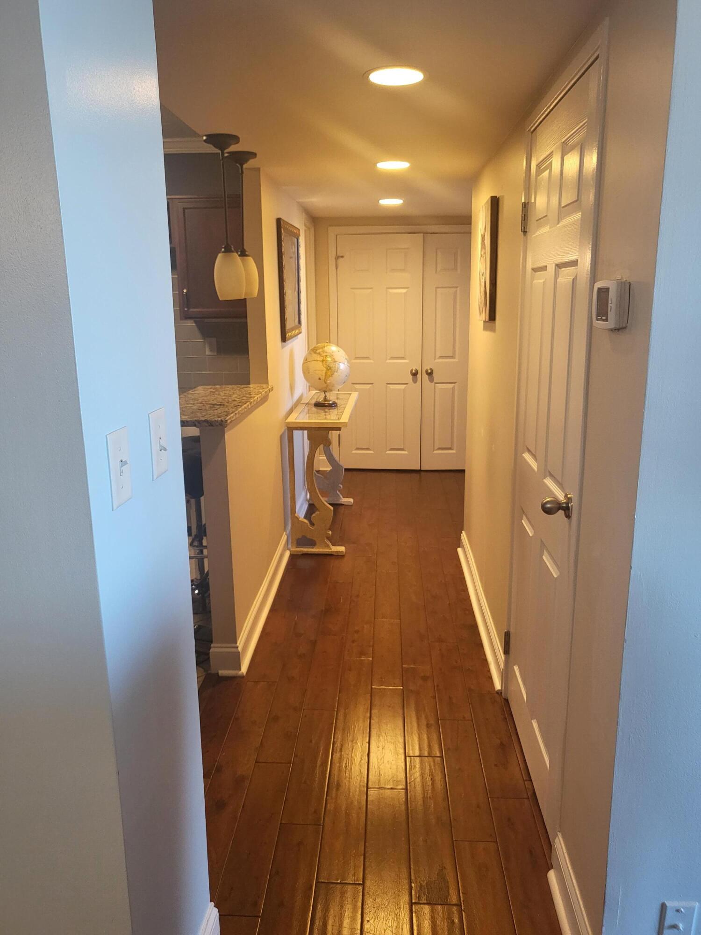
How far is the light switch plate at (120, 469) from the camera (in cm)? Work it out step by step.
Edges: (116, 430), (122, 505)
Actual size ≈ 11.6 cm
Size in the image = √((122 - 116)² + (505 - 430)²) = 75 px
Focal length ≈ 700 px
Distance = focal length · actual size / size in the image = 700 · 11.6 / 75 = 108.3 cm
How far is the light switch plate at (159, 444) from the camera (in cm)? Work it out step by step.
Edges: (156, 409), (161, 475)
Actual size ≈ 11.6 cm
Size in the image = √((161 - 156)² + (475 - 409)²) = 66 px
Distance = focal length · actual size / size in the image = 700 · 11.6 / 66 = 123.0 cm
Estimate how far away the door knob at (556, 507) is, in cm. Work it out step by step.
Edges: (540, 507), (573, 507)
Actual size ≈ 8.1 cm
Size in the image = 573 - 540 = 33 px
Distance = focal length · actual size / size in the image = 700 · 8.1 / 33 = 171.8 cm
